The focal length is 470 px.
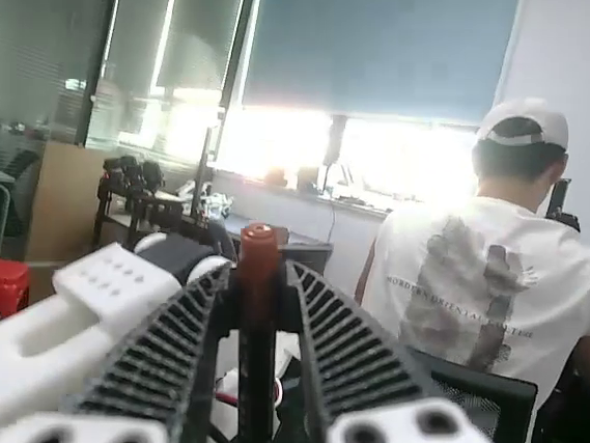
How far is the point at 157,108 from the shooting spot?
3564mm

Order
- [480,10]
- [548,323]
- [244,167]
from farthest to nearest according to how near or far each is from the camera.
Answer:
[244,167] → [480,10] → [548,323]

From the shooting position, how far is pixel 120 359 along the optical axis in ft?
0.305

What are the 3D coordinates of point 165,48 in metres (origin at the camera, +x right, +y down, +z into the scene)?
(-0.999, -1.335, 3.591)

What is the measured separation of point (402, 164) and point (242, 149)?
1.200m

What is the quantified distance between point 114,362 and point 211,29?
12.090 feet

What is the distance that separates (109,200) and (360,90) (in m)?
1.781

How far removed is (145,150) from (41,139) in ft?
2.347

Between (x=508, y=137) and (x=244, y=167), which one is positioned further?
(x=244, y=167)

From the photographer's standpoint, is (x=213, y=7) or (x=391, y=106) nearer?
(x=391, y=106)

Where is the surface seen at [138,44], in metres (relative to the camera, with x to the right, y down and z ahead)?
(-1.150, -1.303, 3.422)

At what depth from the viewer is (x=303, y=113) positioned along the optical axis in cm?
297.7

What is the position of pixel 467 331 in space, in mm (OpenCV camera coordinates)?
(258, 165, 719)

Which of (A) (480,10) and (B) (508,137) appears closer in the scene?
(B) (508,137)

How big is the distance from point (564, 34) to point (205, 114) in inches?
89.88

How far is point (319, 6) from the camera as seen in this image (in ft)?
9.537

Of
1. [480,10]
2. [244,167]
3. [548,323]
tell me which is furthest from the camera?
[244,167]

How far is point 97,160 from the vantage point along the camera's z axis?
3.276m

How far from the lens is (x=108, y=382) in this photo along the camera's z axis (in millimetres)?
89

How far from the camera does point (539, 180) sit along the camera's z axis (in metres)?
0.828

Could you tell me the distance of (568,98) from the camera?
205.8 cm

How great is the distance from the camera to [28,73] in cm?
296.6

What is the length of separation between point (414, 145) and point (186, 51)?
1994 millimetres
